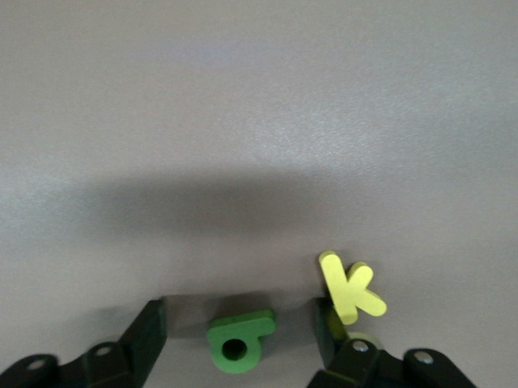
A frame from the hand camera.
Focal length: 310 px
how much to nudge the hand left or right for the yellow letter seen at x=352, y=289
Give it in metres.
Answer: Right by 0.05 metres.
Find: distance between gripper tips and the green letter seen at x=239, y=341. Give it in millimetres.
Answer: 17 millimetres.
